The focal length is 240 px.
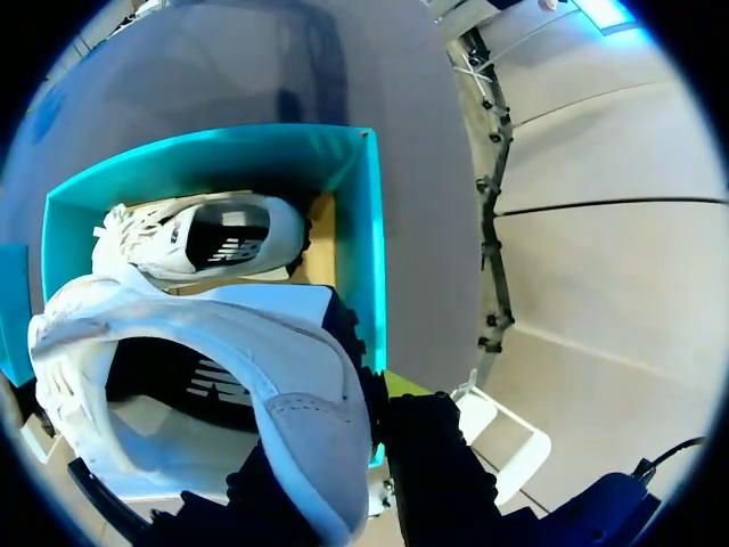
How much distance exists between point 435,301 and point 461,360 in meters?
0.13

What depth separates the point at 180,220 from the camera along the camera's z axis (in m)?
0.15

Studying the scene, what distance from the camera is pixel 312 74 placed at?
264 mm

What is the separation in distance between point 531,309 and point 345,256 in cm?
129.8

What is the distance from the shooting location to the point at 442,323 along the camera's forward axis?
356 mm

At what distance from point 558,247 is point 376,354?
1111 mm

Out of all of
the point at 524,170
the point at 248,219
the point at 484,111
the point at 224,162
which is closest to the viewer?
the point at 224,162

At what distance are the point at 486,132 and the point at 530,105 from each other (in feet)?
1.40

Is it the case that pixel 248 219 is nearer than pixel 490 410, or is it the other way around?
pixel 248 219

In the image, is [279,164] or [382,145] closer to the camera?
[279,164]

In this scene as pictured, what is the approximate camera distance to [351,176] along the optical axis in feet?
0.68

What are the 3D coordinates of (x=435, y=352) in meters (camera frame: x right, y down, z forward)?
(0.115, 0.116, 0.357)

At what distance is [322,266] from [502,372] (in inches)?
55.80

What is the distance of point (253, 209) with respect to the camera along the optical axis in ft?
0.66

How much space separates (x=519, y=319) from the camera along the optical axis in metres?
1.22

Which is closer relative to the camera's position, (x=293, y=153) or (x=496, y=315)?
(x=293, y=153)

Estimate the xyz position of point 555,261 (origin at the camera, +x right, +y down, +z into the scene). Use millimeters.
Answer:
(901, -82, 862)

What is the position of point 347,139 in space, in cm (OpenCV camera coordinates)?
(-1.1, -10.5, 16.0)

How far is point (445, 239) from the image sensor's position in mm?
346

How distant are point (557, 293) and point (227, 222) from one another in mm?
1284

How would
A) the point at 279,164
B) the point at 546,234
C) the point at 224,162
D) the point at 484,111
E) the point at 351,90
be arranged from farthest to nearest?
the point at 484,111
the point at 546,234
the point at 351,90
the point at 279,164
the point at 224,162

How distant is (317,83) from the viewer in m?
0.27

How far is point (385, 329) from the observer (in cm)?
17.3
